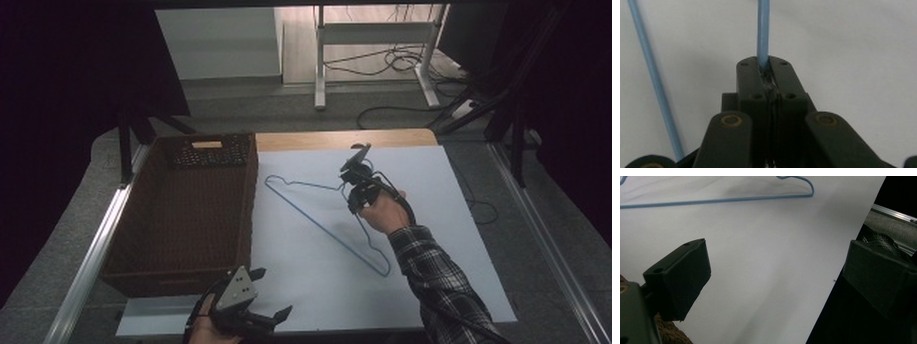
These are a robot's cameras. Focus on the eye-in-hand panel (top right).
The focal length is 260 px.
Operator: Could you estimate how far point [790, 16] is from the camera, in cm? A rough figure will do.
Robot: Roughly 15 centimetres.
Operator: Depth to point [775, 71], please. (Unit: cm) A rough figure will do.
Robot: Roughly 10 centimetres.
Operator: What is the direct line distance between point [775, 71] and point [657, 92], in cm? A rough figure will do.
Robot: Roughly 8 centimetres.
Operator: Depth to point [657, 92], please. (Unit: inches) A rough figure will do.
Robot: Roughly 6 inches.
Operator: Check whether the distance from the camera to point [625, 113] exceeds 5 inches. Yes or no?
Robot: Yes.
